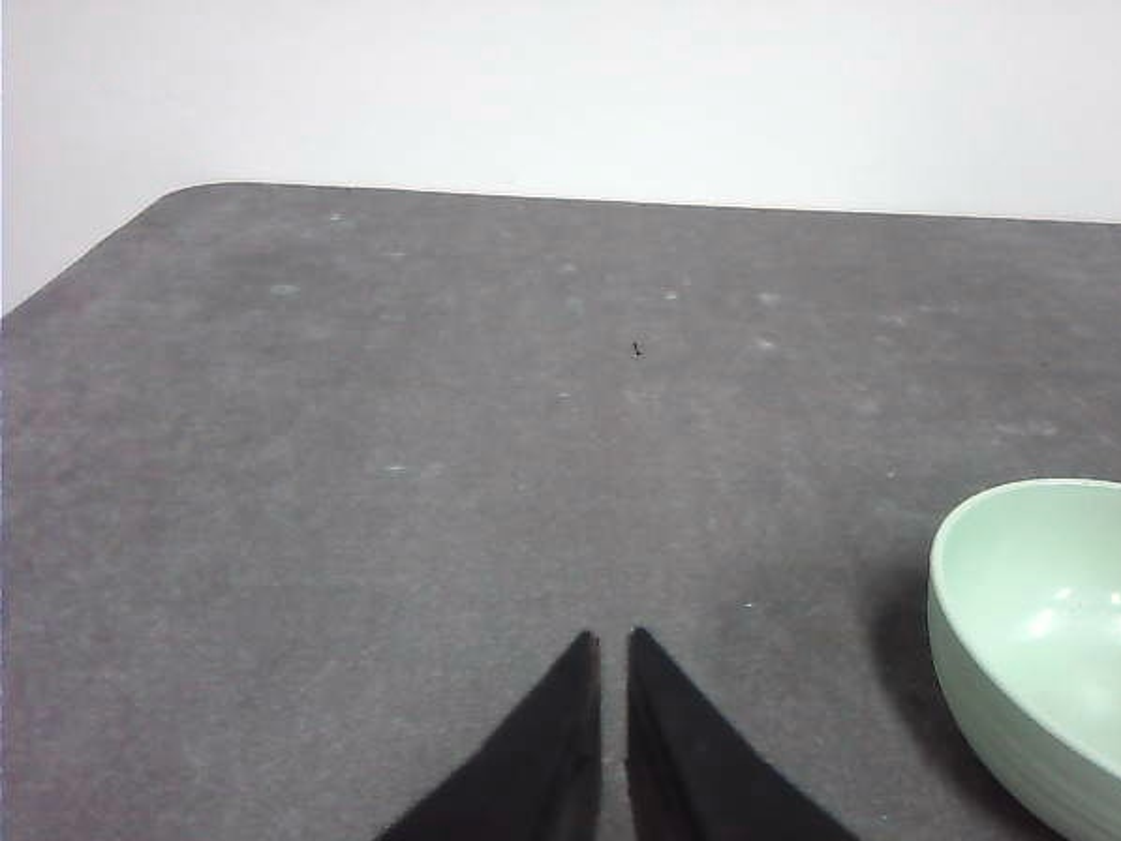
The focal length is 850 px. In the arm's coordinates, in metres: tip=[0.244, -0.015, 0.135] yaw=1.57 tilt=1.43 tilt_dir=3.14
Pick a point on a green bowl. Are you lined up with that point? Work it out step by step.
Green bowl: pixel (1080, 657)
Where the gripper would land if it went straight down: below the image
Gap right in the image ~ 0.158 m
Gap up in the image ~ 0.124 m
Image right, in the arm's axes = (cos(yaw), sin(yaw)) = (cos(1.57), sin(1.57)) = (0.001, 1.000)
Image up, in the arm's axes = (-sin(yaw), cos(yaw)) = (-1.000, 0.001)
Move = gap right * image right + gap up * image up = 0.158 * (0.001, 1.000) + 0.124 * (-1.000, 0.001) = (-0.124, 0.158) m
Target = tip + move = (0.244, -0.015) + (-0.124, 0.158) = (0.120, 0.143) m
Distance to move = sqrt((-0.124)**2 + 0.158**2) = 0.201 m
Lined up (within 0.02 m)? 0.201 >= 0.02, so no
